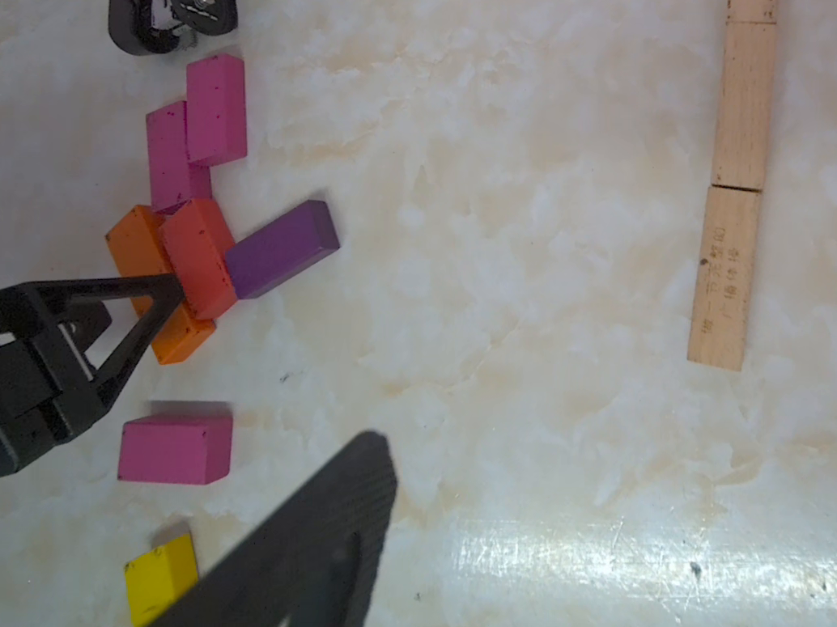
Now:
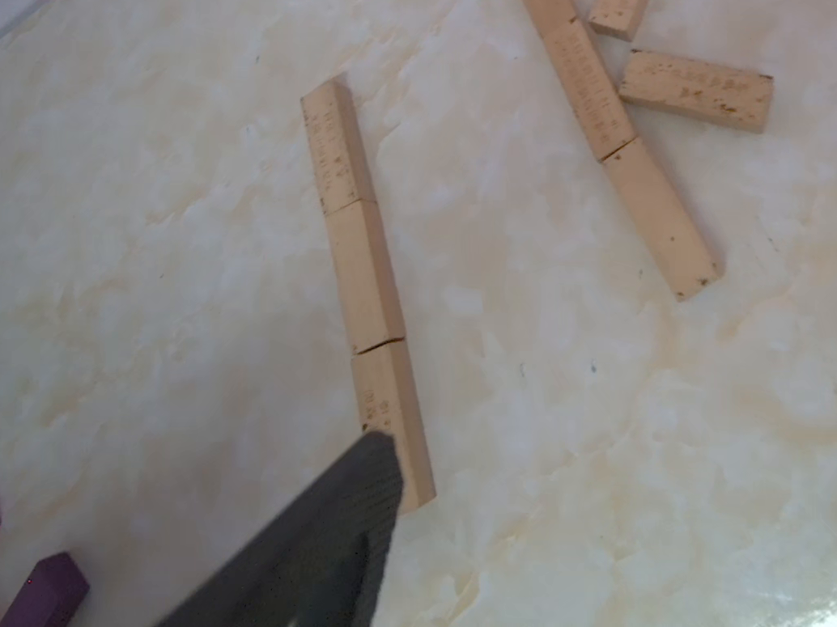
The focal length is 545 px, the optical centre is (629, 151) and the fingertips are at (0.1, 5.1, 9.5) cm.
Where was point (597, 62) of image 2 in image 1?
out of view
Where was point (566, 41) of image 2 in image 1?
out of view
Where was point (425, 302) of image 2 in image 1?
[798, 169]
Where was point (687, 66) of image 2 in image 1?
out of view
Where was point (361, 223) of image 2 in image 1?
[769, 51]
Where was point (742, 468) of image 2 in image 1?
out of view
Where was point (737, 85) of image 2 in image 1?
out of view
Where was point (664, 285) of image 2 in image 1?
out of view
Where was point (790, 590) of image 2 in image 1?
out of view
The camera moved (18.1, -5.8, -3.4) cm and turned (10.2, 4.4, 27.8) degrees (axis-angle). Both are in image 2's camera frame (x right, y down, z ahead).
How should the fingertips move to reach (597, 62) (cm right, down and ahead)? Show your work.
In image 1: out of view, so can't triangulate
Depth: about 29.1 cm
Right of the camera: about -1.7 cm
Down from the camera: about -4.4 cm
From the fingertips = (right, down, depth) - fingertips = (-1.7, -4.4, 29.1) - (0.1, 5.1, 9.5) = (-1.8, -9.5, 19.6) cm
Is that point where the fingertips would close? no
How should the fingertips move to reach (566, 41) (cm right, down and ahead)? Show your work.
In image 1: out of view, so can't triangulate
Depth: about 29.9 cm
Right of the camera: about -3.5 cm
Down from the camera: about -5.6 cm
From the fingertips = (right, down, depth) - fingertips = (-3.5, -5.6, 29.9) - (0.1, 5.1, 9.5) = (-3.6, -10.7, 20.4) cm
Is that point where the fingertips would close? no
